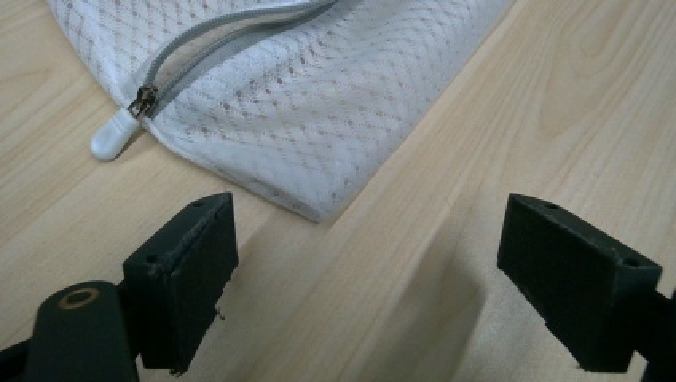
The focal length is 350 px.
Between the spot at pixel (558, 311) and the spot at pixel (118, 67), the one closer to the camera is the spot at pixel (558, 311).
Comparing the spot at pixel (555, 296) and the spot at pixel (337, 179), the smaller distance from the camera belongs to the spot at pixel (555, 296).
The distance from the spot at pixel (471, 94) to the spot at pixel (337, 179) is 67 mm.
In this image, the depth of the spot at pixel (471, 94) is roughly 141 mm.
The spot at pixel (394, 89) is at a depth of 135 mm.
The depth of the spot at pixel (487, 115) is 137 mm.
